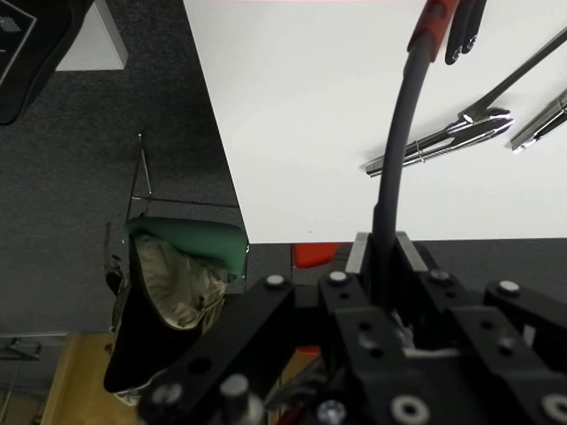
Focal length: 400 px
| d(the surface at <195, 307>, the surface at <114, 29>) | 1.13 metres |
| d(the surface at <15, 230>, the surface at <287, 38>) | 2.43 metres |
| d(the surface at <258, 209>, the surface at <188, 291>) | 0.79 metres |
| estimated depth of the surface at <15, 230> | 2.32 metres |
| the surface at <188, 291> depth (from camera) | 1.41 metres |
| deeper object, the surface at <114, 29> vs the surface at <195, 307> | The surface at <195, 307> |
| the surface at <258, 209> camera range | 0.73 metres |
